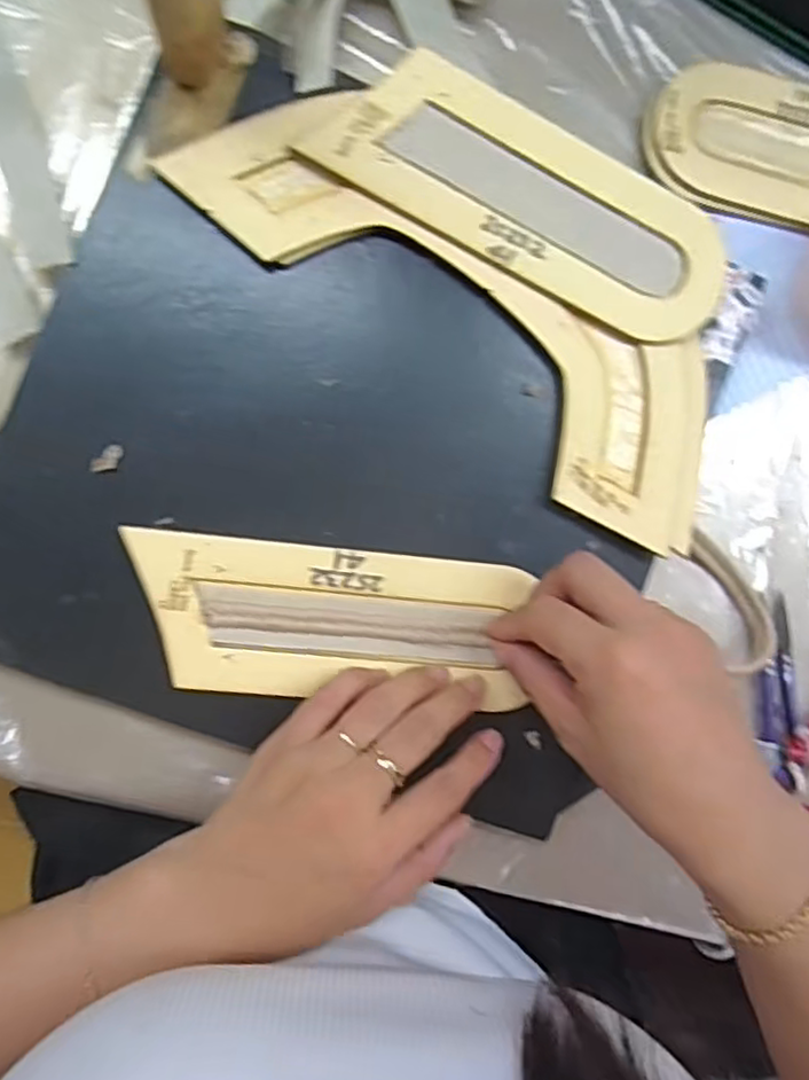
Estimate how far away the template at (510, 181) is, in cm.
33.7
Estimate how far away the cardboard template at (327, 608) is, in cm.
33.6
